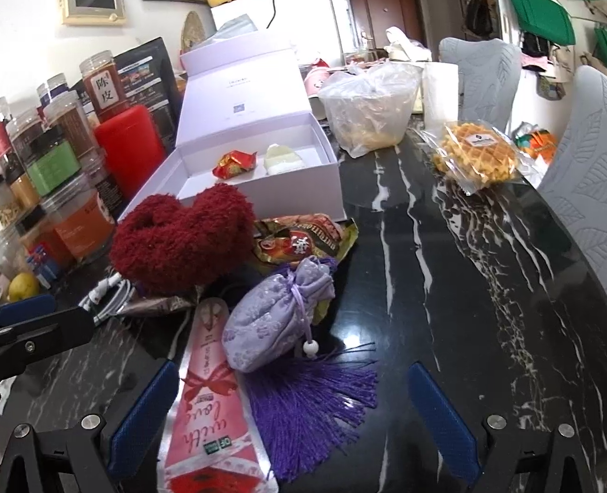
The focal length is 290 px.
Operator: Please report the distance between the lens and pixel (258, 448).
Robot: The distance between the lens and pixel (258, 448) is 118 millimeters.
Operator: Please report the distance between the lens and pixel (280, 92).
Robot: The distance between the lens and pixel (280, 92) is 427 millimeters.
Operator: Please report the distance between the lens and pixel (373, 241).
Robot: The distance between the lens and pixel (373, 241) is 237 millimeters.
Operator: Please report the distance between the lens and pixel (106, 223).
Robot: The distance between the lens and pixel (106, 223) is 320 millimeters.
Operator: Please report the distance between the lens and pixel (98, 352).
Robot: The distance between the lens and pixel (98, 352) is 191 millimeters.
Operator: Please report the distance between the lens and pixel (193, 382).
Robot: The distance between the lens and pixel (193, 382) is 155 millimeters.
